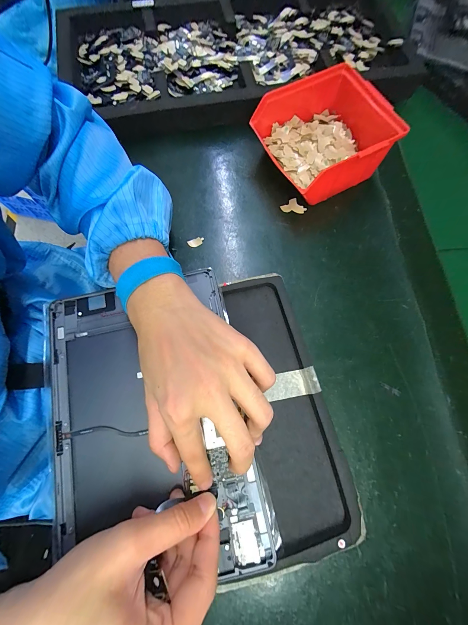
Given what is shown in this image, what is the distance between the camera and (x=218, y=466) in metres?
0.21

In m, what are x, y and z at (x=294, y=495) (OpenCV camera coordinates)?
(0.054, 0.164, 0.220)

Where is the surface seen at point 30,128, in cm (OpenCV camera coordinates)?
(-17.2, -15.5, 20.8)

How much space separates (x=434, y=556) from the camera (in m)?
0.22

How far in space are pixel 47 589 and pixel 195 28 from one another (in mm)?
626

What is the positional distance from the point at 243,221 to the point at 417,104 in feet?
1.05

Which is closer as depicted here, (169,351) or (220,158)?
(169,351)

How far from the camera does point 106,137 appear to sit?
0.878ft

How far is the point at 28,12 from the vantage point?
1.446ft

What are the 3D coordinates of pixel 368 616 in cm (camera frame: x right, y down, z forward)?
(11.3, 25.5, 20.7)

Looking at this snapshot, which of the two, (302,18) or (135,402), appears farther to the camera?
(302,18)

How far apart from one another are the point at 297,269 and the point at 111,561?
0.29m

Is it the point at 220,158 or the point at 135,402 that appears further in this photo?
the point at 220,158

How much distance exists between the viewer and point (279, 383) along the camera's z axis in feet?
0.80

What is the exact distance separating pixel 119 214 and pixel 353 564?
1.184 ft

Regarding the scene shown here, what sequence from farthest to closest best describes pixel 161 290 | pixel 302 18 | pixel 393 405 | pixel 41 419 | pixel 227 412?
pixel 302 18 → pixel 41 419 → pixel 393 405 → pixel 161 290 → pixel 227 412

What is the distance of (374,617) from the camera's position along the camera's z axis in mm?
207

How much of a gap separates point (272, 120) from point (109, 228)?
247mm

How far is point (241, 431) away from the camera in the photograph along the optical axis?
168mm

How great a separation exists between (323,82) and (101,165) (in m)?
0.27

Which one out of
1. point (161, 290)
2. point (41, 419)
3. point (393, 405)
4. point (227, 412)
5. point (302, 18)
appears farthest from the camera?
point (302, 18)

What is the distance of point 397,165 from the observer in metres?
0.33

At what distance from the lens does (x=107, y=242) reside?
206 millimetres
